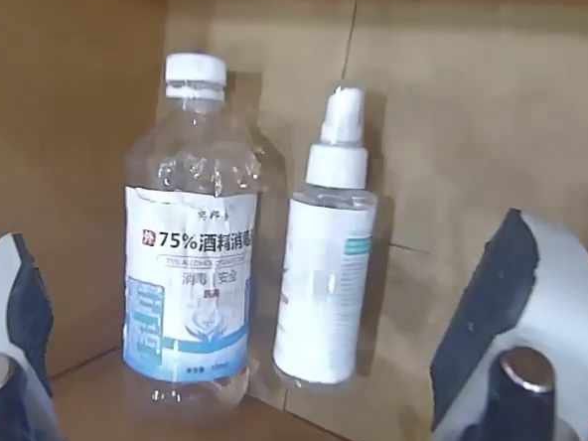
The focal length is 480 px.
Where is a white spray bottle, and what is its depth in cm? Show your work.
Pixel: (332, 211)
Endpoints: (309, 383), (349, 88)
Span in pixels = √((349 - 309)² + (383 - 88)²) = 298 px
Actual span ≈ 13.5 cm
Depth = focal length × actual span / span in pixels = 480 × 13.5 / 298 = 21.7 cm
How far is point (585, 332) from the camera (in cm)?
8.1
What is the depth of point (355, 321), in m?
0.219
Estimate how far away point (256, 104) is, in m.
0.252
